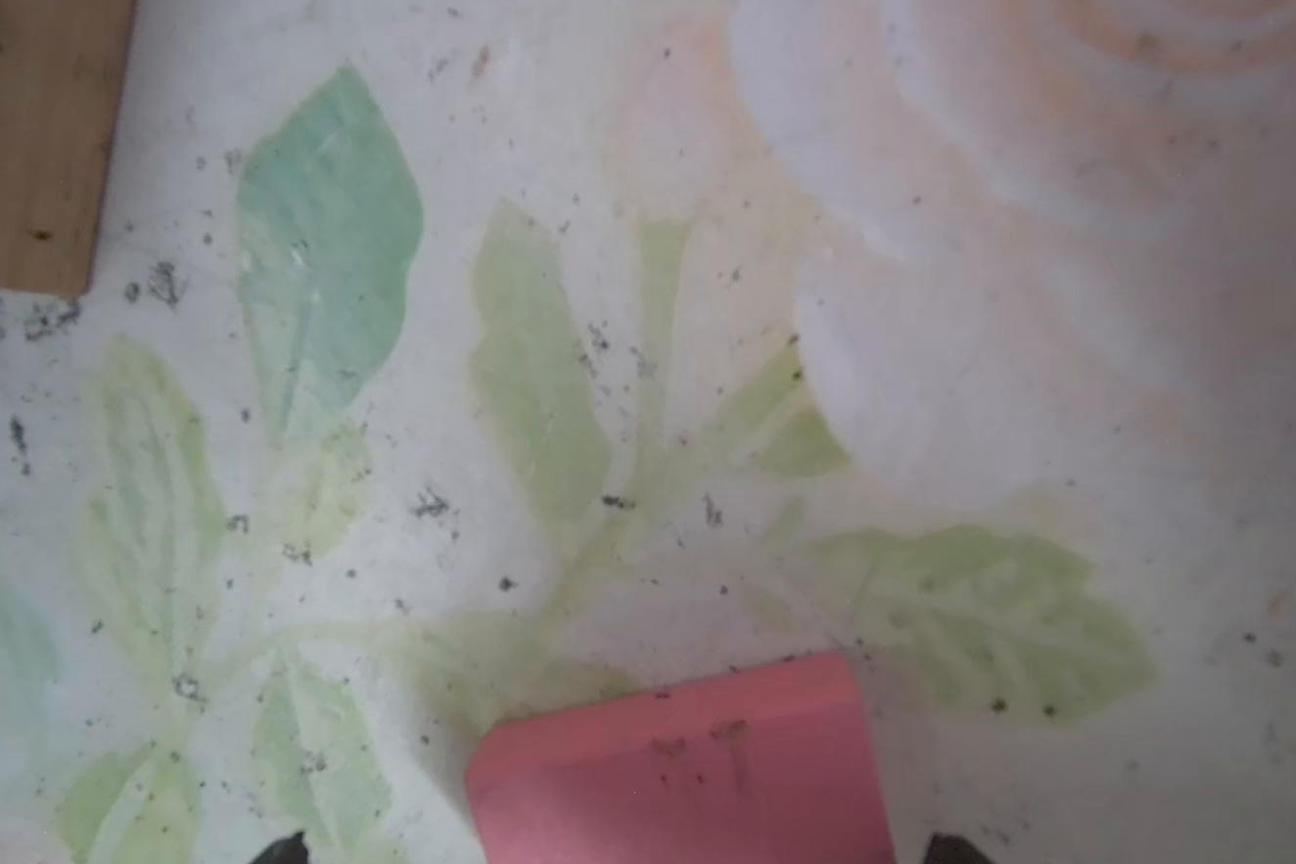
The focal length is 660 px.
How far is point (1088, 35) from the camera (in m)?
0.088
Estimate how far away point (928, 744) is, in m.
0.107
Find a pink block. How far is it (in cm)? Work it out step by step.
Location: (703, 795)
Opposite edges: (482, 842), (874, 761)
Span in the image = sqrt((874 - 482)**2 + (842 - 761)**2) = 400 px
Real span ~ 6.0 cm
Distance from the camera = focal length * real span / span in the image = 660 * 6.0 / 400 = 9.9 cm
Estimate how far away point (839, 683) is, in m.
0.096
